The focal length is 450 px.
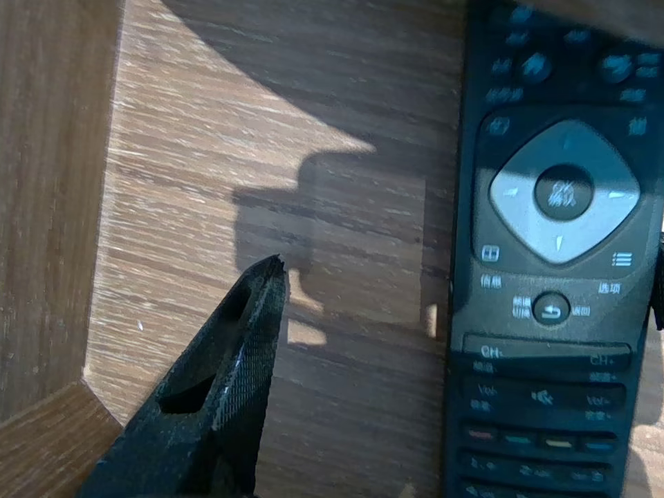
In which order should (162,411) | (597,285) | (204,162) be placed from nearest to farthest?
(162,411), (597,285), (204,162)

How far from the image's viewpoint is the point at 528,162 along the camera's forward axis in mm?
88

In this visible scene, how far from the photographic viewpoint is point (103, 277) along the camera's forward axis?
6.13 inches

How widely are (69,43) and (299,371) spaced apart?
0.370 feet

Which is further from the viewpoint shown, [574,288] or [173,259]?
[173,259]

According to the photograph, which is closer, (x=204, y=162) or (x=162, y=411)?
(x=162, y=411)

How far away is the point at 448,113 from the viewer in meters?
0.123

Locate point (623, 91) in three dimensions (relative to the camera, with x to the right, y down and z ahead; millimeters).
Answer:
(63, -34, 90)

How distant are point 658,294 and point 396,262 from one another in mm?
67

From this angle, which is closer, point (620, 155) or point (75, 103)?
point (620, 155)

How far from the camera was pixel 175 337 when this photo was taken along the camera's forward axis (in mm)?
155

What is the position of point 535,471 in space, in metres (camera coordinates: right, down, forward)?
(0.051, 0.055, 0.106)

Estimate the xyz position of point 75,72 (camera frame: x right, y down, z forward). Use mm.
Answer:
(-70, -48, 128)

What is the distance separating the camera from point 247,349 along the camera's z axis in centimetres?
7.8

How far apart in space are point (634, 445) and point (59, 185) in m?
0.184

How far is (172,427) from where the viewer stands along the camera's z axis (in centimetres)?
6.4

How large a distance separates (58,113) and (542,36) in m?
0.124

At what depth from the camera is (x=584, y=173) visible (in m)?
0.087

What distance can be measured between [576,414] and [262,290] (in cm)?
7.9

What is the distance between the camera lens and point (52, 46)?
119mm

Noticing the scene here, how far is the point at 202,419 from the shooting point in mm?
65

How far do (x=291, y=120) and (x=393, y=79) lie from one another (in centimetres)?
3.2

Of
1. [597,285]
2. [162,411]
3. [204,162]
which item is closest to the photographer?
[162,411]
